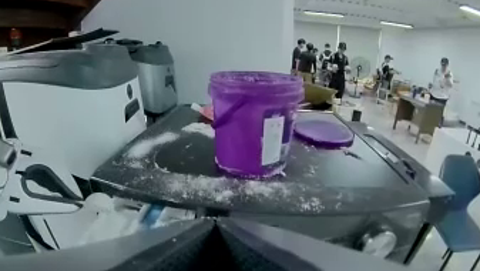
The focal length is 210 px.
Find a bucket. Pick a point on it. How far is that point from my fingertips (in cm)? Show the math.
Where the fingertips would meet: pixel (202, 214), depth ~ 10.7 cm
Bucket: pixel (254, 103), depth ~ 30.9 cm
Forward = object depth - fingertip depth = 30.9 - 10.7 = 20.2 cm
Right of the fingertips ~ 6.3 cm
Down from the fingertips ~ -6.7 cm
Straight-line distance = sqrt(forward**2 + right**2 + down**2) = sqrt(20.2**2 + 6.3**2 + (-6.7)**2) = 22.2 cm
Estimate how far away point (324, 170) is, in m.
0.37
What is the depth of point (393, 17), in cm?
404.2
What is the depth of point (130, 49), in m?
1.17
